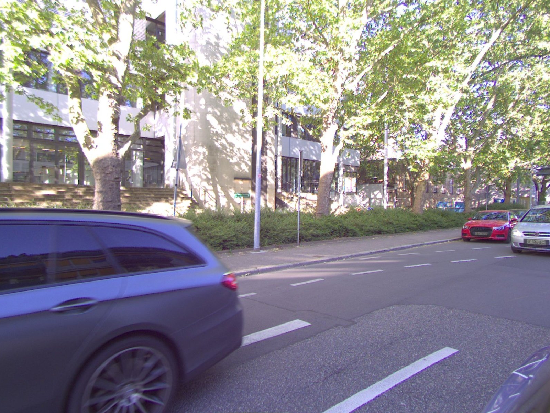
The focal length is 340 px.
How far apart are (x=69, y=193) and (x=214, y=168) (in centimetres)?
754

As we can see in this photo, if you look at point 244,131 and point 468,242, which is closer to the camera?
point 468,242

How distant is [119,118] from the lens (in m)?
8.41

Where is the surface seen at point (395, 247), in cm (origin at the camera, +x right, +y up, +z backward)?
(437, -142, -1280)

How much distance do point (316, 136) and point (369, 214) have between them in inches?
190

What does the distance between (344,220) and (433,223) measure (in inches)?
317

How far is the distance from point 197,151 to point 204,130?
3.94ft

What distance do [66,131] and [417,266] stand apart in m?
23.1

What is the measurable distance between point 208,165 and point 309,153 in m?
15.1

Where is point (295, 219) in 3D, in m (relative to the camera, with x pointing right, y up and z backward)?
(0.79, -0.46, -13.31)

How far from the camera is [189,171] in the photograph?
1881cm

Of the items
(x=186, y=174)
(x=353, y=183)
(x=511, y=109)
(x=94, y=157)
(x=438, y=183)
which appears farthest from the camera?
(x=438, y=183)

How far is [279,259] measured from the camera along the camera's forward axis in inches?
367

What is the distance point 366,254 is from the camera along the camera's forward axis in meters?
11.3

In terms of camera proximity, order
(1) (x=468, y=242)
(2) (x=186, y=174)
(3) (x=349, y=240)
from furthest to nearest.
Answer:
(2) (x=186, y=174) → (1) (x=468, y=242) → (3) (x=349, y=240)

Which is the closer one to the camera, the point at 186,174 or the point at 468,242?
the point at 468,242

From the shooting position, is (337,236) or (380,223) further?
(380,223)

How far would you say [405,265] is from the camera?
900 centimetres

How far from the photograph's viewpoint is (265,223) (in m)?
11.9

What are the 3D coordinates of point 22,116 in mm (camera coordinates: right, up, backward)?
(-12968, 4430, -16555)

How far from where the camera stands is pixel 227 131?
1968cm

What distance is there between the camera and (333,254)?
10568 mm

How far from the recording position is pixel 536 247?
11457 mm
